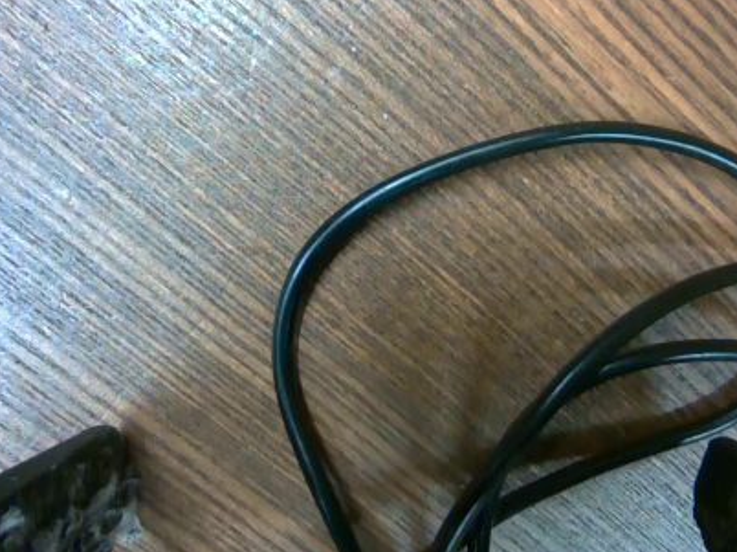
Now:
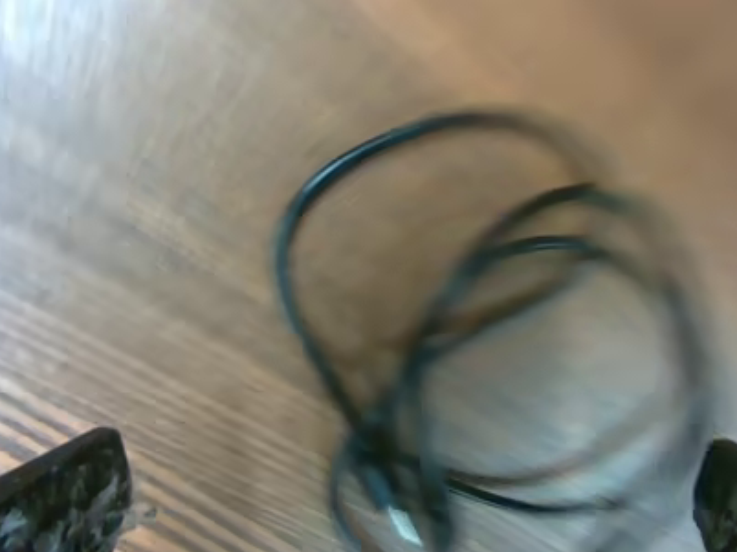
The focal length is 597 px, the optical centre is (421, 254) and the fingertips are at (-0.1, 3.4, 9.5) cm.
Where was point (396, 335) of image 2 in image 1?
[456, 455]
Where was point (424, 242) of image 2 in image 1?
[519, 320]
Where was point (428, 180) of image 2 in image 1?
[533, 225]
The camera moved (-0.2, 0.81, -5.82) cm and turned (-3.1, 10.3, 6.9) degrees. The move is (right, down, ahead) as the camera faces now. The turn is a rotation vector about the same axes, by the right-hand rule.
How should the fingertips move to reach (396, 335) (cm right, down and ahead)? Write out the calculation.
Same point in image 1: (456, 455)
Lens distortion: small
With the camera's turn undone = (456, 455) rotated by (3.1, -10.3, -6.9) degrees = (371, 421)
Shift in y = 421 - 335 = 86 px
Pixels from centre = 421 - 254 = 167 px
Depth = (focal length * move down - pixels from centre * move ahead) / shift = (597 * 0.81 - 167 * (-5.82)) / 86 = (483.57 - (-971.94)) / 86 = 1455.51 / 86 = 16.9 cm
Right of the camera = (x - centre x) * depth / focal length = (396 - 421) * 16.9 / 597 = -0.7 cm
Down from the camera = (y - centre y) * depth / focal length = (335 - 254) * 16.9 / 597 = 2.3 cm
From the fingertips = (right, down, depth) - fingertips = (-0.7, 2.3, 16.9) - (-0.1, 3.4, 9.5) = (-0.6, -1.1, 7.4) cm
Between the fingers? no
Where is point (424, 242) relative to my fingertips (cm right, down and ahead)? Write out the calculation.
Same point in image 1: (519, 320)
Lens distortion: small
With the camera's turn undone = (519, 320) rotated by (3.1, -10.3, -6.9) degrees = (416, 281)
Shift in y = 281 - 242 = 39 px
Pixels from centre = 281 - 254 = 27 px
Depth = (focal length * move down - pixels from centre * move ahead) / shift = (597 * 0.81 - 27 * (-5.82)) / 39 = (483.57 - (-157.14)) / 39 = 640.71 / 39 = 16.4 cm
Right of the camera = (x - centre x) * depth / focal length = (424 - 421) * 16.4 / 597 = 0.1 cm
Down from the camera = (y - centre y) * depth / focal length = (242 - 254) * 16.4 / 597 = -0.3 cm
From the fingertips = (right, down, depth) - fingertips = (0.1, -0.3, 16.4) - (-0.1, 3.4, 9.5) = (0.2, -3.7, 6.9) cm
Between the fingers? no
